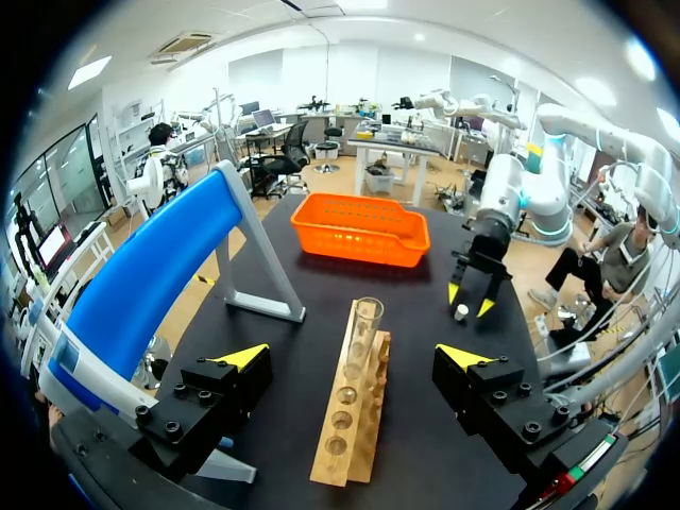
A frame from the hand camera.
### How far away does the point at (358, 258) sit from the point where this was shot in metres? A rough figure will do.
0.50

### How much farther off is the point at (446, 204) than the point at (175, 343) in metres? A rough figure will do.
1.17

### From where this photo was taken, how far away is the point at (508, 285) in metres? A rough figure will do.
0.46

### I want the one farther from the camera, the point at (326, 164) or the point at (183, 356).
point at (326, 164)

